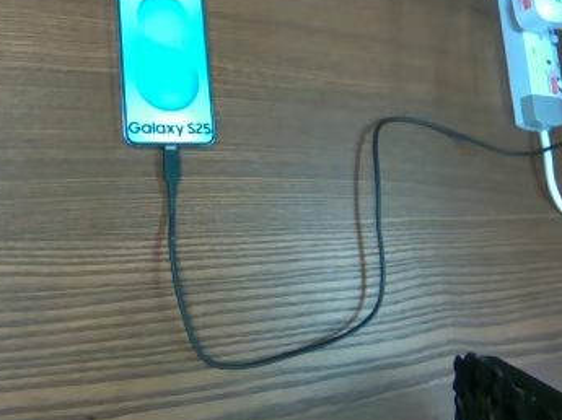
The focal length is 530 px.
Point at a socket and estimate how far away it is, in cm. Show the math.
Location: (533, 59)
Edge pixels: (504, 40), (554, 33)
Size in pixels = √((554 − 504)² + (40 − 33)²) = 50 px
Physical size ≈ 5.4 cm
Distance from the camera = focal length × physical size / size in pixels = 530 × 5.4 / 50 = 57.2 cm
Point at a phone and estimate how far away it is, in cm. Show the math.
Location: (163, 35)
Edge pixels: (121, 53), (207, 49)
Size in pixels = √((207 − 121)² + (53 − 49)²) = 86 px
Physical size ≈ 6.7 cm
Distance from the camera = focal length × physical size / size in pixels = 530 × 6.7 / 86 = 41.3 cm
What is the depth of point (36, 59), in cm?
36.7
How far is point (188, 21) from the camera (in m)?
0.409
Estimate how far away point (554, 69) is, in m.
0.564
